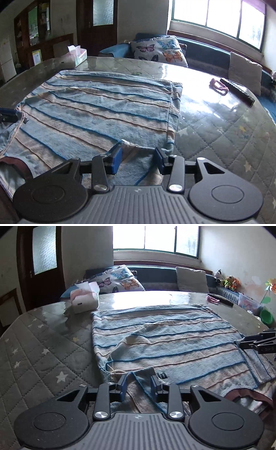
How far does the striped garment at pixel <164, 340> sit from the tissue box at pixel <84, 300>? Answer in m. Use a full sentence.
A string stretched from the tissue box at pixel <84, 300> to the striped garment at pixel <164, 340> would measure 0.27 m.
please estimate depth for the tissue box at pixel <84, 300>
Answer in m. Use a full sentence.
The distance between the lens and the tissue box at pixel <84, 300> is 0.36 m.
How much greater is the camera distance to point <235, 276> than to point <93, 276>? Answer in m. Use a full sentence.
The distance from the camera to point <235, 276> exceeds that to point <93, 276> by 0.21 m.
